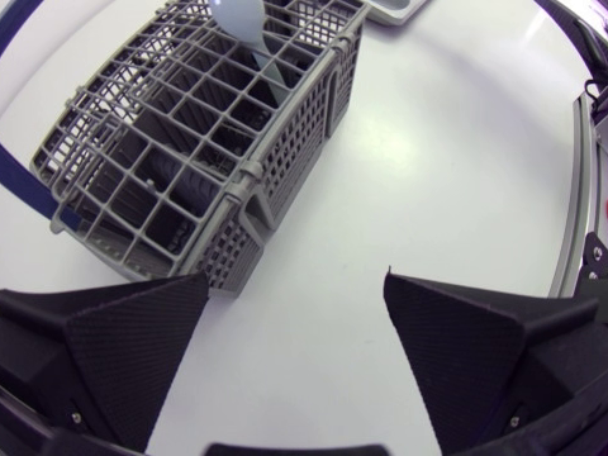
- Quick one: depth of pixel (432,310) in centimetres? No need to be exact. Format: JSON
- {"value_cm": 7}
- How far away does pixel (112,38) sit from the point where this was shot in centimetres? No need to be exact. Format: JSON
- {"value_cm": 32}
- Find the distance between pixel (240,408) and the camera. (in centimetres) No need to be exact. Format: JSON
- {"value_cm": 19}
